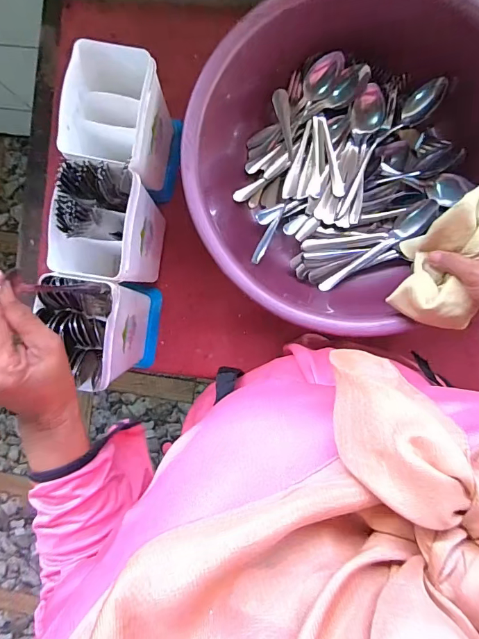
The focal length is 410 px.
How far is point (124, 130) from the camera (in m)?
0.47
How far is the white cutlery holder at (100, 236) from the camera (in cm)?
51.5
